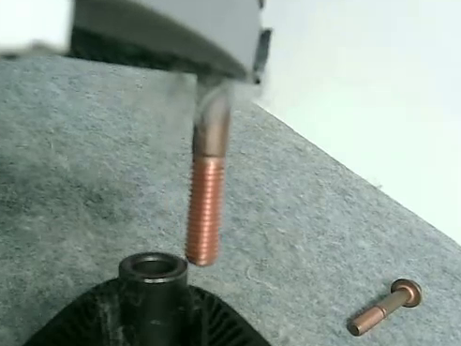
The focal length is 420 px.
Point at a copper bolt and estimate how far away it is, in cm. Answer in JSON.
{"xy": [213, 123], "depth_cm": 10.6}
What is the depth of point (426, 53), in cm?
38.1
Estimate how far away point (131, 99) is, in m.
0.404
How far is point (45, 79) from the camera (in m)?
0.377
